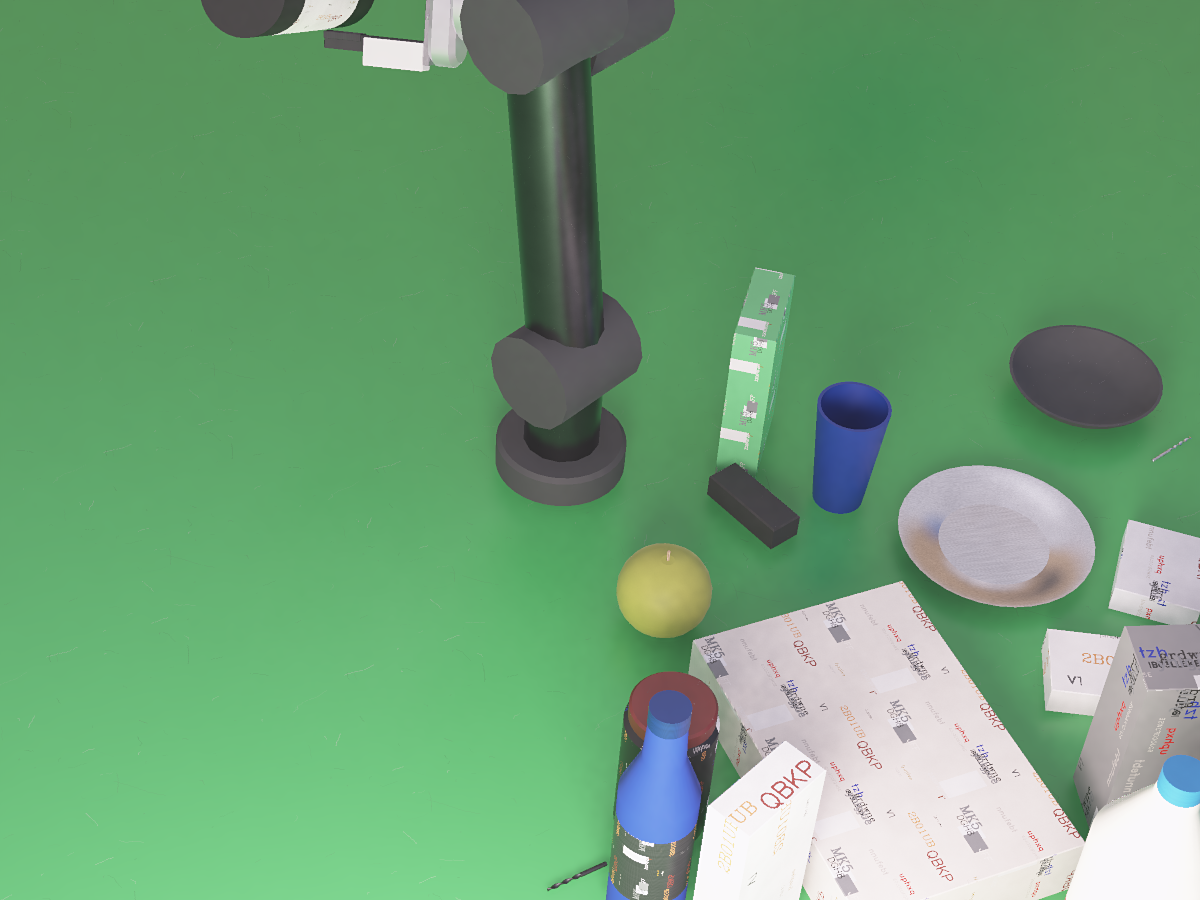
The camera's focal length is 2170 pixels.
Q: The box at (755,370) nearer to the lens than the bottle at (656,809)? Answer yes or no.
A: no
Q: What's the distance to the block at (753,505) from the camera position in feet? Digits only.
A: 6.3
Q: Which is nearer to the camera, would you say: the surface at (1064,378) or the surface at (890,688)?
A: surface at (890,688)
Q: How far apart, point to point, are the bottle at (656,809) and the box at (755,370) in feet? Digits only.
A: 1.6
